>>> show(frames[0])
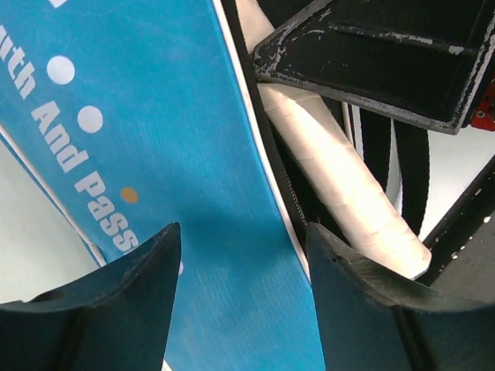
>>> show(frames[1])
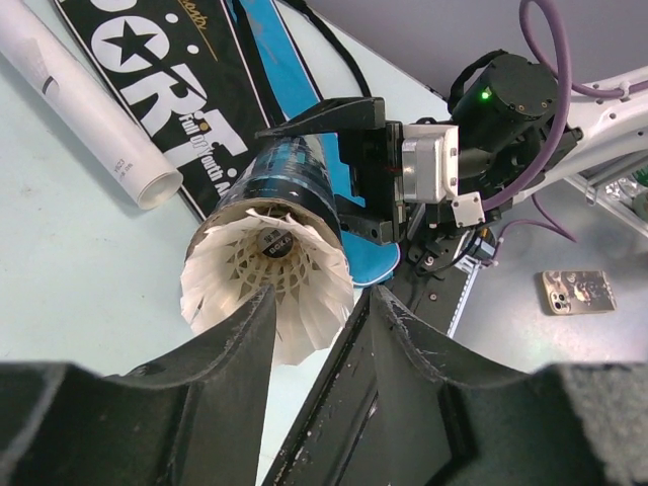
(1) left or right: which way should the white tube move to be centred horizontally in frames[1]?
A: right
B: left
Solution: A
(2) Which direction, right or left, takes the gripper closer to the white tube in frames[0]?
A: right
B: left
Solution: A
